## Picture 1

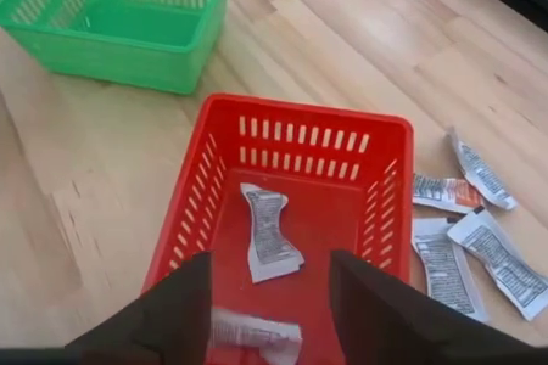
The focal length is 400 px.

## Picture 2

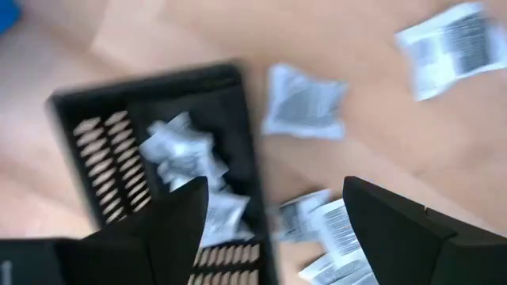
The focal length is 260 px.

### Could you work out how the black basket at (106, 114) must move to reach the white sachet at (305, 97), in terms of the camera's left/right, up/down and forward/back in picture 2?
13.3 centimetres right, 1.1 centimetres up, 0.3 centimetres forward

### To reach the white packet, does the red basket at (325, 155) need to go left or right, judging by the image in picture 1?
right

